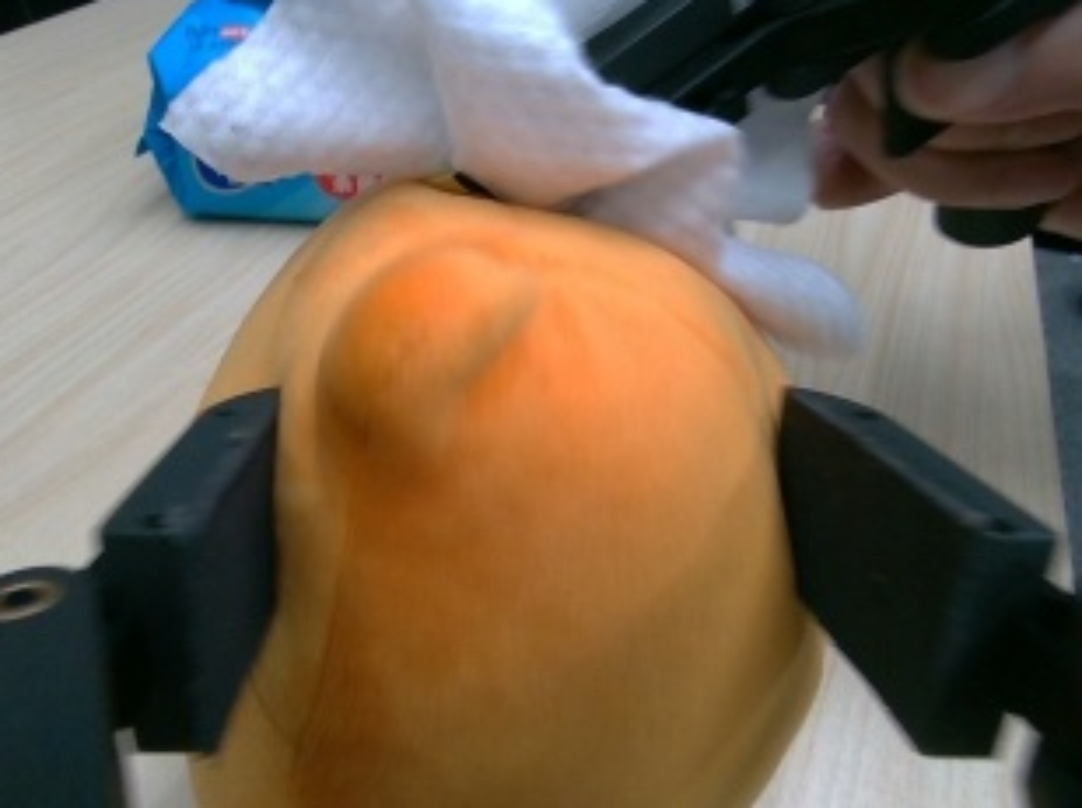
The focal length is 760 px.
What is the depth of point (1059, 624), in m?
0.062
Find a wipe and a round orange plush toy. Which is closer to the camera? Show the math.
Wipe: at (407, 75), depth ≈ 10.4 cm
Round orange plush toy: at (541, 648), depth ≈ 7.3 cm
Comparison: 7.3 < 10.4
Closer to the camera: round orange plush toy
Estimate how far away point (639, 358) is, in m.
0.080
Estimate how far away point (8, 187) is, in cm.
34.6
